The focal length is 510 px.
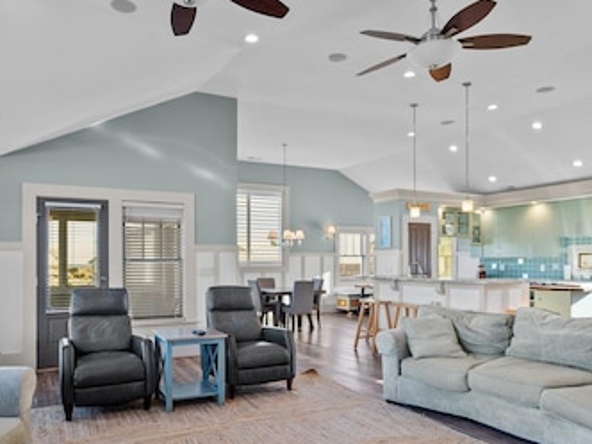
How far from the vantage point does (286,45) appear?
16.7ft

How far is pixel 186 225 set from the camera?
20.9 ft

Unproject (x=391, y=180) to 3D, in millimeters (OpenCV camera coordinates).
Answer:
(2074, -877, 11672)

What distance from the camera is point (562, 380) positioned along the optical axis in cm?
341

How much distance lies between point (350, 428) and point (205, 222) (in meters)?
3.52

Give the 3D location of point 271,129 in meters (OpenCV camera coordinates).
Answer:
(-0.43, -1.52, 8.62)

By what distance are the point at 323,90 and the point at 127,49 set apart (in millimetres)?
2827

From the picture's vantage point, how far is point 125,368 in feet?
13.2

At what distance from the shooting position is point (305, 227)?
11399 millimetres

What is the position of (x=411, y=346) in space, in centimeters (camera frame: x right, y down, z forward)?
(96, 107, 438)

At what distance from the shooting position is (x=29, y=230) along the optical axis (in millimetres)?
5456

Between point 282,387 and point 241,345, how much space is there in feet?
1.93

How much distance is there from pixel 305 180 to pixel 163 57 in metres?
6.99

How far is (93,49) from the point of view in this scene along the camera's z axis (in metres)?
4.34

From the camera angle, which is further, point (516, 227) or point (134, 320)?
point (516, 227)

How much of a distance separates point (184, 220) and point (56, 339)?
2.05 meters

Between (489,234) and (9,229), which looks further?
(489,234)

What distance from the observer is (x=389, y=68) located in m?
5.90

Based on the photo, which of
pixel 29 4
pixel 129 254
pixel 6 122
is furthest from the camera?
pixel 129 254

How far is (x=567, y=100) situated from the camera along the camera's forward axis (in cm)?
743

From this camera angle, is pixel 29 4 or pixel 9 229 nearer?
pixel 29 4

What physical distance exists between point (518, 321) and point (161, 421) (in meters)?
2.94

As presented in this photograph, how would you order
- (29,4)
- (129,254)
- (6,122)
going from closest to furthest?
(29,4)
(6,122)
(129,254)
